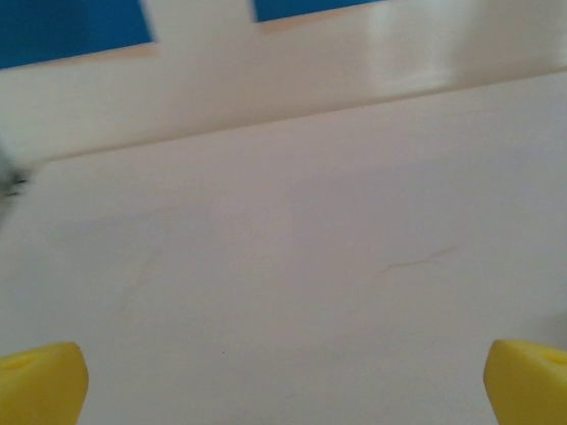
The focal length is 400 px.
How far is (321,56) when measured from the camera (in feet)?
1.79

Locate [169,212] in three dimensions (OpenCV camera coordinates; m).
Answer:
(-0.125, 0.000, 0.438)

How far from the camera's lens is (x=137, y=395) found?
279 millimetres

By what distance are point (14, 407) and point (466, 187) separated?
40.7 centimetres

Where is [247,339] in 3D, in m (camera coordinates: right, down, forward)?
(-0.027, 0.096, 0.302)

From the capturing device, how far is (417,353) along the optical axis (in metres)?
0.28

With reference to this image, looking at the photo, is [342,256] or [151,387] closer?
[151,387]

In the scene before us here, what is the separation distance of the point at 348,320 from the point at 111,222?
11.22 inches

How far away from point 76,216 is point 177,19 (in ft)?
0.89

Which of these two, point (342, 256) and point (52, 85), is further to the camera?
point (52, 85)

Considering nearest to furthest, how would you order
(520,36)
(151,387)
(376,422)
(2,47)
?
(376,422), (151,387), (2,47), (520,36)

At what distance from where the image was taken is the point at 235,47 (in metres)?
0.53

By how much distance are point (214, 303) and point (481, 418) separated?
0.20 meters

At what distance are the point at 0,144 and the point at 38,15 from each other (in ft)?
0.66

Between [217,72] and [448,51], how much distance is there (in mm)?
321

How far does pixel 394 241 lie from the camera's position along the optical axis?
35.8cm

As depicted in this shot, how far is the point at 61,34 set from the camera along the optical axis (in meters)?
0.50

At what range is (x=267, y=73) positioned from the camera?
553mm

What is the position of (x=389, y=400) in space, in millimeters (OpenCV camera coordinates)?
(67, 119, 253)

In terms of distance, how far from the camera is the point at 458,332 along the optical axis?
0.926 ft

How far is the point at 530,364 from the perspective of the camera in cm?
7.8

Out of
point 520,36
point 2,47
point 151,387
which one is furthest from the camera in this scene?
point 520,36

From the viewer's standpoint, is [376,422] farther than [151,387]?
No
